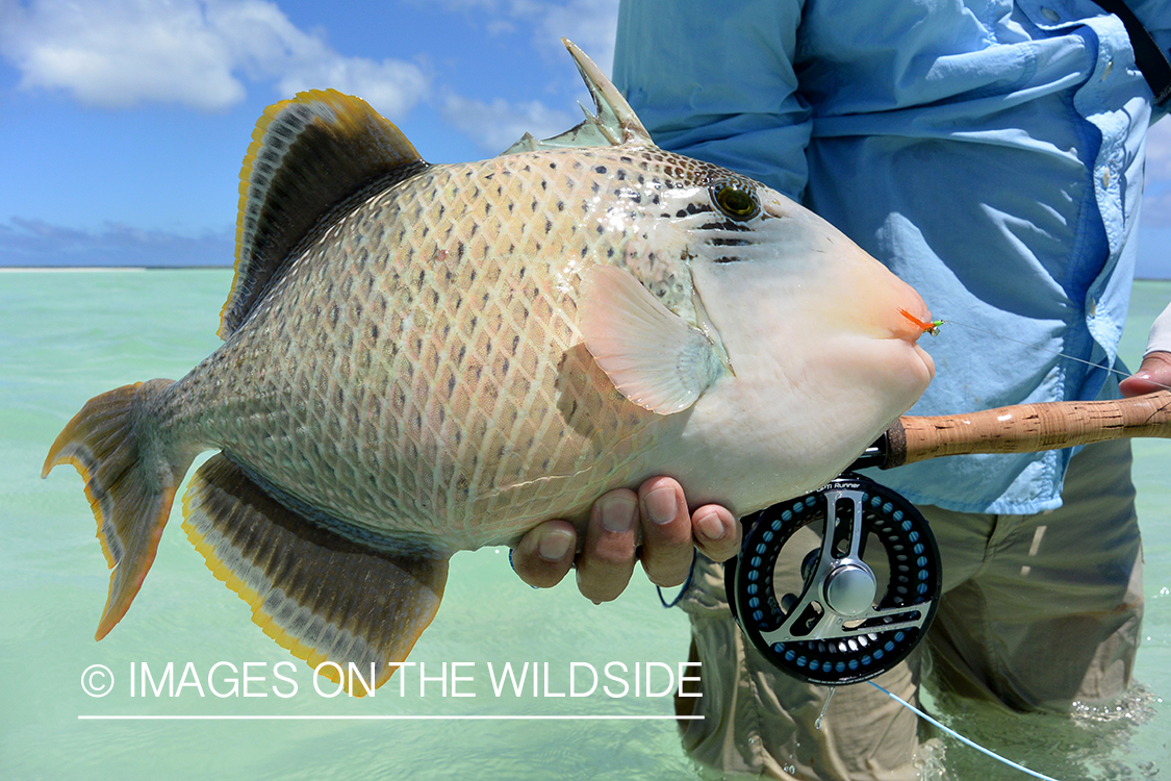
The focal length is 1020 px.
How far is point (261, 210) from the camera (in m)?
0.461
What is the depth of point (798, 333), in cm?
38.9
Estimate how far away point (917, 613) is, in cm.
50.8
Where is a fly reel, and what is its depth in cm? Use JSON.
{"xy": [837, 582], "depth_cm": 47.6}
